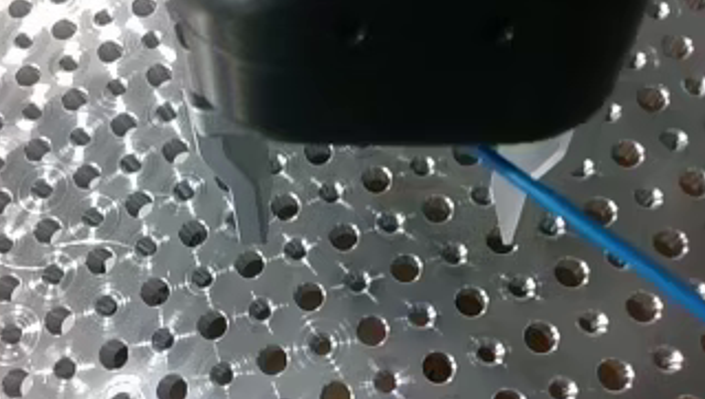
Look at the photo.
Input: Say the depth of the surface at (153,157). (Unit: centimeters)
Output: 20.8 cm
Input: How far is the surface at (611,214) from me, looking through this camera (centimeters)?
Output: 19.2 cm
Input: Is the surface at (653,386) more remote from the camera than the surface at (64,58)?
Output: no
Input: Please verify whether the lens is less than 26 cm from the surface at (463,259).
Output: yes
